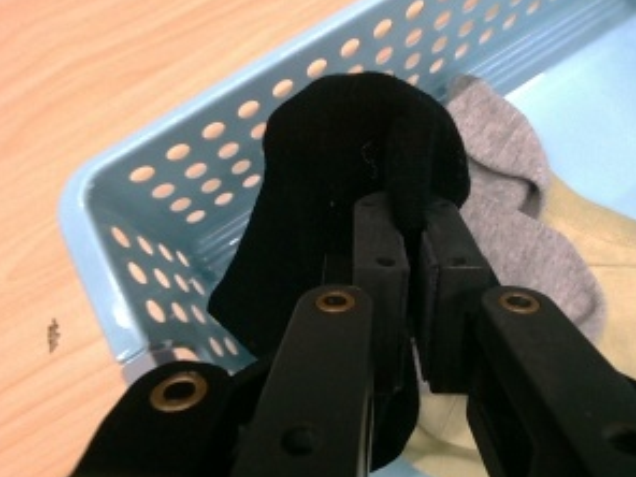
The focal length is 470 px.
Input: Quick one: depth of the blue basket at (132, 256)? A rough figure will do.
Output: The depth is 17 centimetres.
Input: How far from the camera would you say the grey sock at (516, 213) is? A rough figure will do.
Output: Somewhere near 19 centimetres.
Input: Which of the spot at (484, 71) and the pale yellow cloth at (611, 286) is at the front, depth-wise?
Output: The pale yellow cloth at (611, 286) sits closer.
Input: depth from camera for the spot at (353, 327)
A rough figure will do.
Output: Somewhere near 7 centimetres.
Input: depth of the spot at (172, 288)
A rough figure will do.
Output: That's 19 centimetres.
